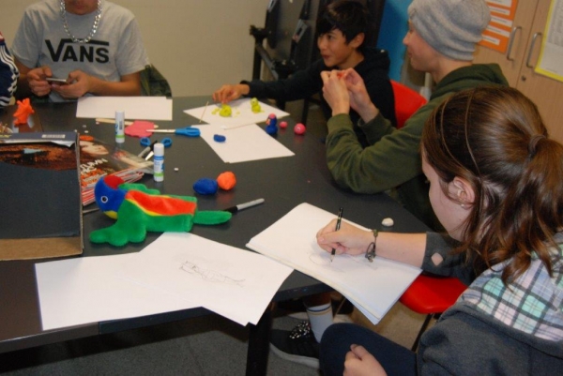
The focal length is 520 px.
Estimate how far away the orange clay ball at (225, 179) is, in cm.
128.9
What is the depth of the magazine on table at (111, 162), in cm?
132.3
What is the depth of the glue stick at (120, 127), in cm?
151.8
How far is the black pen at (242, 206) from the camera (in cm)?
122.1
